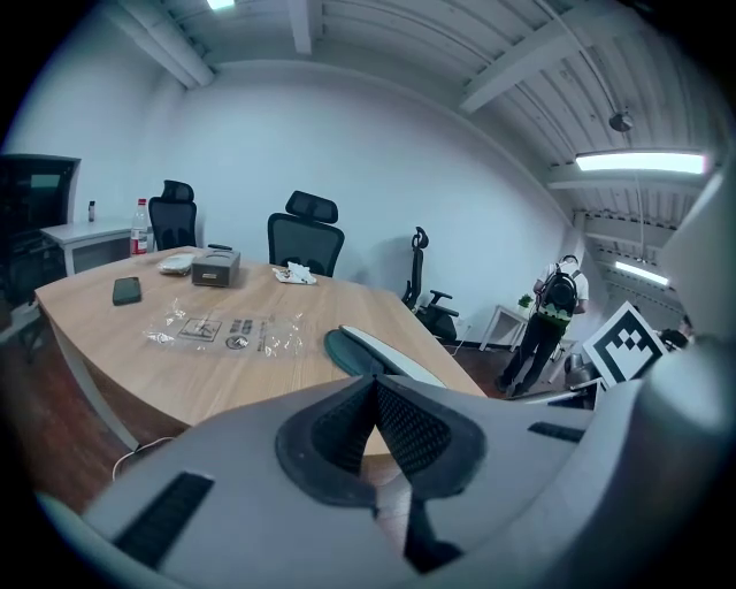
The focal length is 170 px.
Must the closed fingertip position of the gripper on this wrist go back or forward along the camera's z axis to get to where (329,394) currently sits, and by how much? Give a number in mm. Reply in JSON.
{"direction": "back", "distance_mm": 27}

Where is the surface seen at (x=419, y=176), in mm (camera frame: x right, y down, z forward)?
(472, -1130, 1489)

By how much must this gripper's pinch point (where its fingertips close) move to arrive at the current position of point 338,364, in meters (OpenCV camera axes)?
(-0.067, 0.080, 0.192)

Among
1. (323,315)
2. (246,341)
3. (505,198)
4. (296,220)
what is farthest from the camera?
(505,198)

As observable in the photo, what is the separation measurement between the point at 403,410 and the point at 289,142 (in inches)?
76.17

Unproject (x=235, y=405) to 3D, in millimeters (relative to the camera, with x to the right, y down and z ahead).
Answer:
(-171, 144, 162)

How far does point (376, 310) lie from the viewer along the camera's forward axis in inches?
24.96

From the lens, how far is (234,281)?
19.25 inches

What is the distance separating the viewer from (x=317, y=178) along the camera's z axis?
135.0 centimetres

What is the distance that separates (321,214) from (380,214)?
64.9 centimetres

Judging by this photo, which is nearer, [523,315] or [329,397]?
[329,397]

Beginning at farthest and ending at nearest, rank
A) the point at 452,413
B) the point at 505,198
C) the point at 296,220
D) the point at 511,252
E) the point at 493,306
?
1. the point at 493,306
2. the point at 511,252
3. the point at 505,198
4. the point at 296,220
5. the point at 452,413

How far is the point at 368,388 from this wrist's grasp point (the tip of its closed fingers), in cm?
1.7

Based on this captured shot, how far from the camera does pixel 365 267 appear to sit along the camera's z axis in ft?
5.552

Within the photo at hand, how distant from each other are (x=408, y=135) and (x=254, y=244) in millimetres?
1812

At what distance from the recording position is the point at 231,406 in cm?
15.8

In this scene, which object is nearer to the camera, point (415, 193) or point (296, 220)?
point (296, 220)

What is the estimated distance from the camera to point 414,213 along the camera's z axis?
1.608m

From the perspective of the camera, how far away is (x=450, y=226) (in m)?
1.715

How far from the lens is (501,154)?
1512 mm

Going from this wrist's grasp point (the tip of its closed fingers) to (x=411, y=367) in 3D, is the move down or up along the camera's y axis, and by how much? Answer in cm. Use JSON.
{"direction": "down", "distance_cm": 9.2}

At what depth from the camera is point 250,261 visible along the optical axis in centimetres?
72.5

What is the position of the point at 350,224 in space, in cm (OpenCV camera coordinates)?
(-19.3, -61.8, 153.8)

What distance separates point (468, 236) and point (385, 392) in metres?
2.149

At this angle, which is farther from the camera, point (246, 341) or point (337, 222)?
point (337, 222)

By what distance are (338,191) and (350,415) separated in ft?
5.498

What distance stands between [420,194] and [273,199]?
1390 mm
